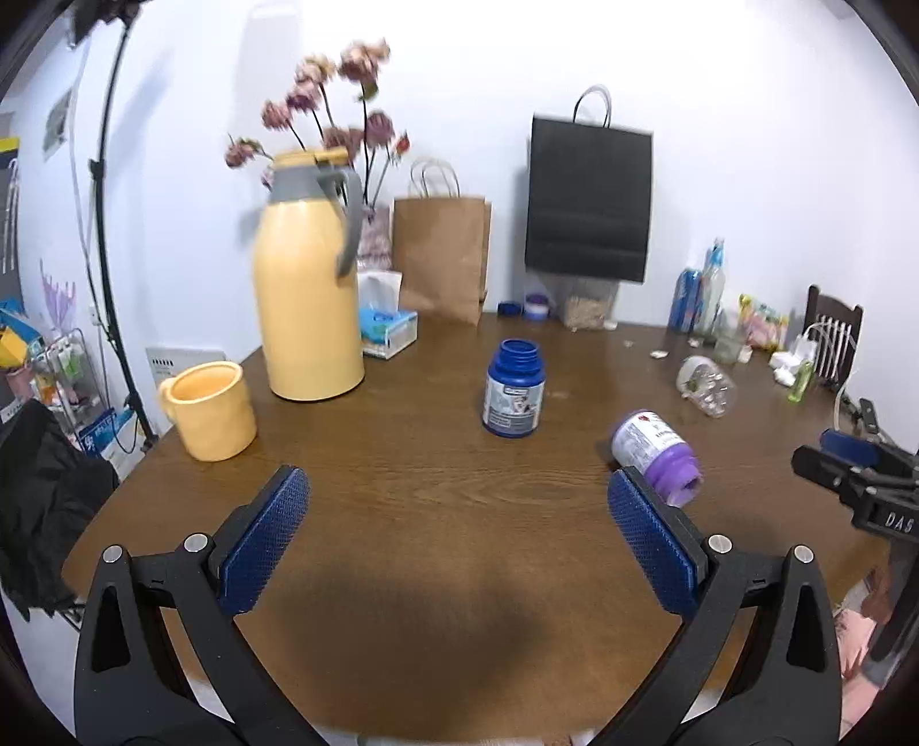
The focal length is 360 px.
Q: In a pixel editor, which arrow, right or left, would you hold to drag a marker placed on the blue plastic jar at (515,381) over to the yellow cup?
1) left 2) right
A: 1
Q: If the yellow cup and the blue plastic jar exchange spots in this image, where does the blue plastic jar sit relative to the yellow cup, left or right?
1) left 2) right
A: 1
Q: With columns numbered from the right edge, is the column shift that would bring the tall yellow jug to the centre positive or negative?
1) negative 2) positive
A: 1
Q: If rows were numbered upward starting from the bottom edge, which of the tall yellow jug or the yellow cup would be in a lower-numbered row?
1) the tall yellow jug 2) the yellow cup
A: 2
